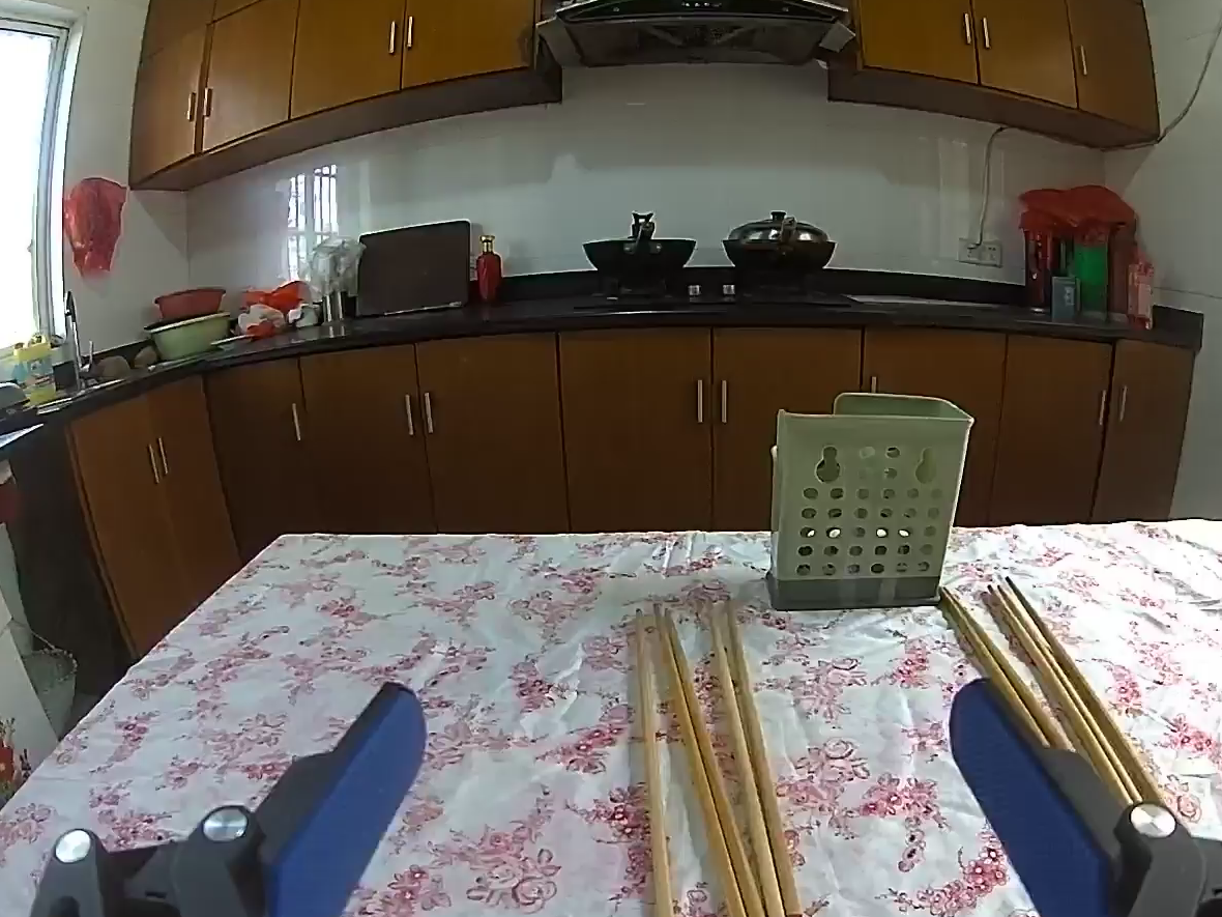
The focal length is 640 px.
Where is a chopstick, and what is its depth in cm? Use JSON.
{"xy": [639, 630], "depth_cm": 42.5}
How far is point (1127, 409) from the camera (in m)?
1.59
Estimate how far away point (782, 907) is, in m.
0.22
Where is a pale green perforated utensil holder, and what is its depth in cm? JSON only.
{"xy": [869, 476], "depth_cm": 41.7}
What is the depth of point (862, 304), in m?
1.66
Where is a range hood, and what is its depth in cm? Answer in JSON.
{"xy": [696, 7], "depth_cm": 131.1}
